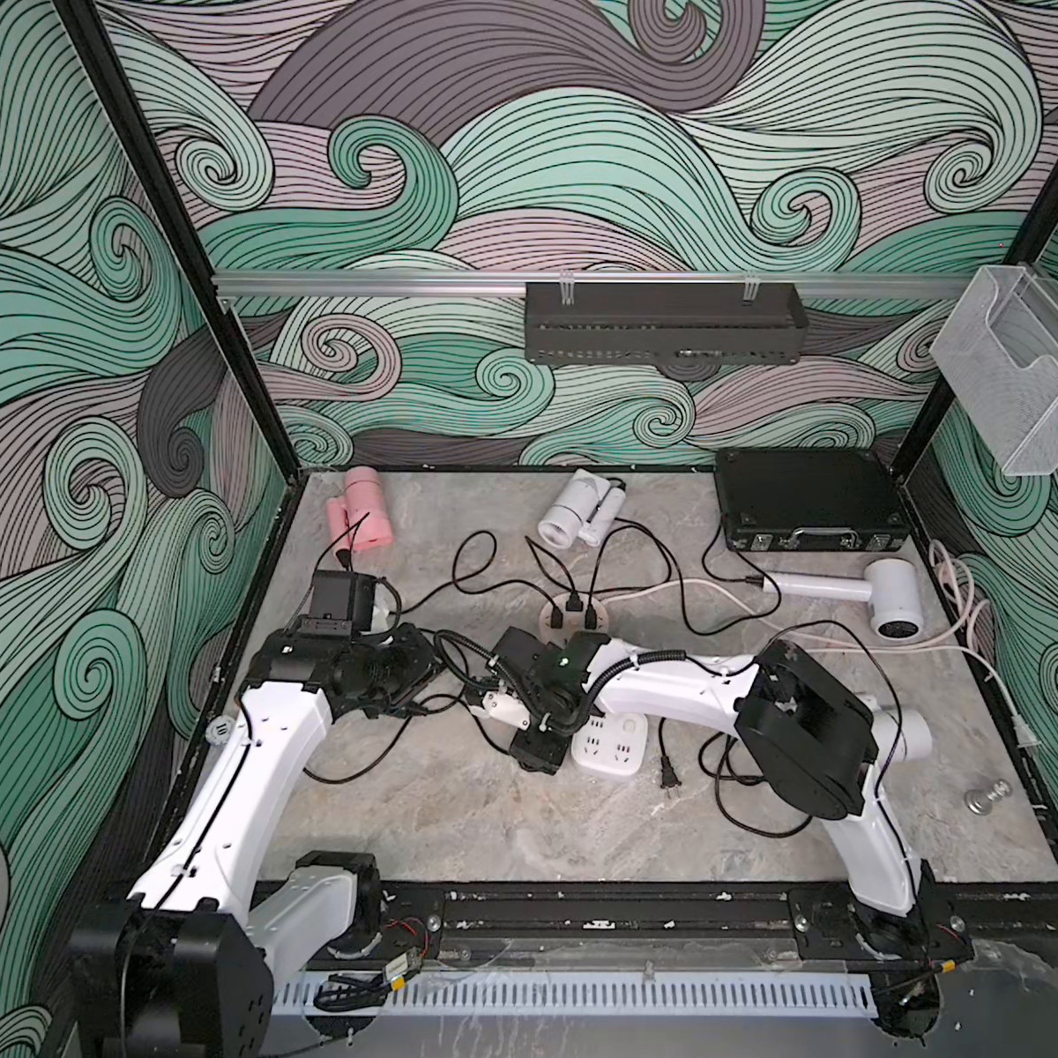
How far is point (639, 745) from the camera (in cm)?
86.3
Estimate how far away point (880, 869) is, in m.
0.589
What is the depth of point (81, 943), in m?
0.379
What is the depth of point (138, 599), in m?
0.846
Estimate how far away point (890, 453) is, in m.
1.251
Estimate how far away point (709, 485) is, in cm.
122.1
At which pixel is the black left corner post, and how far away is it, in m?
(230, 328), 1.015 m
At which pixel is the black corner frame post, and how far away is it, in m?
(921, 442), 1.192 m
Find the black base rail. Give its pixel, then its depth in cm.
(738, 925), 75.9 cm
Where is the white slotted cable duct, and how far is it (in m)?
(516, 995), 0.709 m
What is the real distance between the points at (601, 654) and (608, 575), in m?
0.431
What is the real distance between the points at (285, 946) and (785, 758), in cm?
42.3
